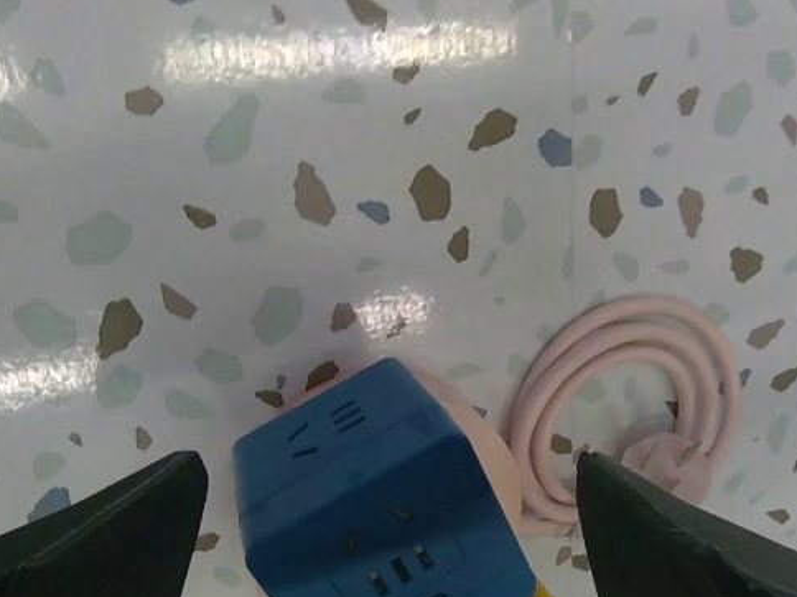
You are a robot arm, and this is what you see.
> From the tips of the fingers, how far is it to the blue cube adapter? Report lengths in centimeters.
1.9 centimetres
